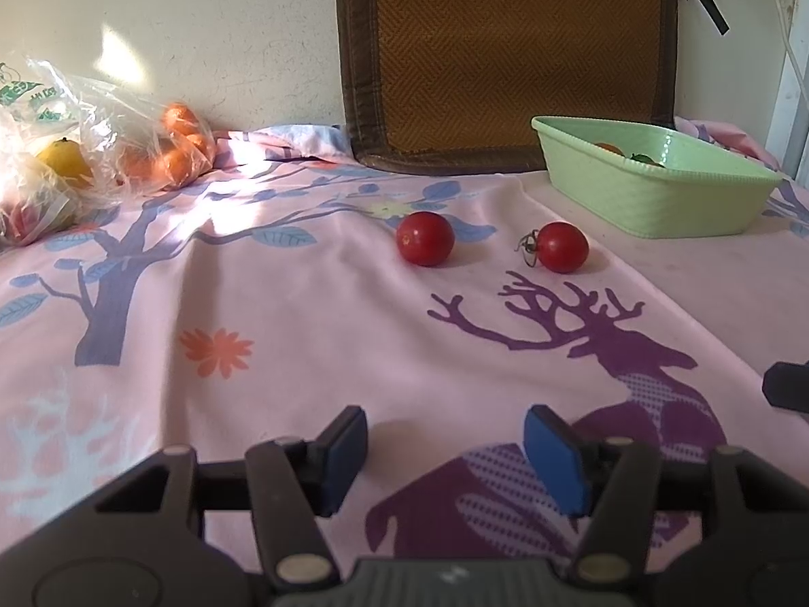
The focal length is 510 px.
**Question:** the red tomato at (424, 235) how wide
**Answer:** 2.9 cm

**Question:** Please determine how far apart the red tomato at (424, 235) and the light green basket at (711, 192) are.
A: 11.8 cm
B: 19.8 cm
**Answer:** B

